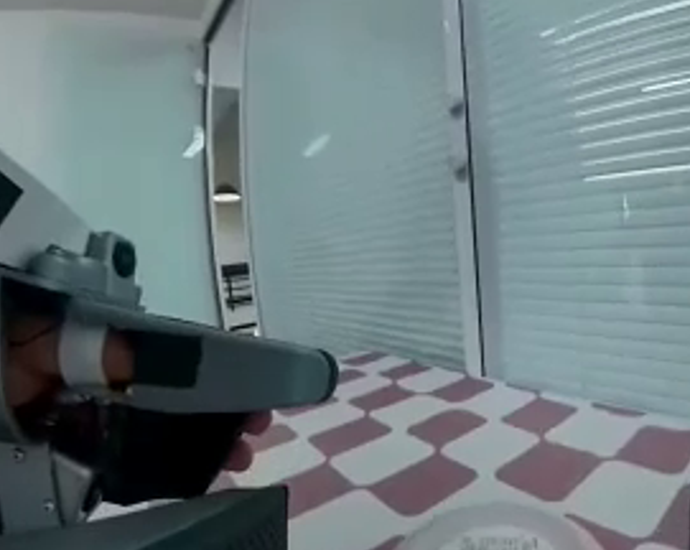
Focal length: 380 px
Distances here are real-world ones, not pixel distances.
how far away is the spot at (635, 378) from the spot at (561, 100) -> 37.0 cm
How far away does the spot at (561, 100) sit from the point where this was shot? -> 42.3 cm
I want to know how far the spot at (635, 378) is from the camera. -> 35.5 cm
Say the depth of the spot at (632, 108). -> 34.2 cm
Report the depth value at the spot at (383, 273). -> 78.4 cm
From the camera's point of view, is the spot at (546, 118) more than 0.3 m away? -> yes
